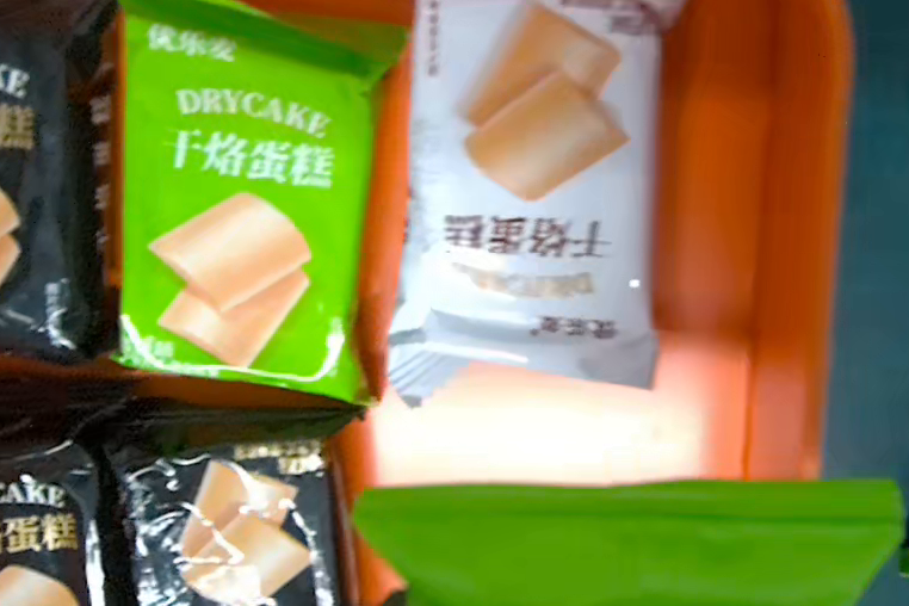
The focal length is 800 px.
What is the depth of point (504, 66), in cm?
14.4
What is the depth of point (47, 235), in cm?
15.2
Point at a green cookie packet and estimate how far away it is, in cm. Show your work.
Position in the image: (249, 93)
Endpoints: (212, 377), (253, 9)
Apparent span = sqrt((253 - 212)^2 + (377 - 9)^2) = 370 px
Real span ≈ 6.7 cm
Depth = focal length * real span / apparent span = 800 * 6.7 / 370 = 14.5 cm
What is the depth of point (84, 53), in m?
0.149
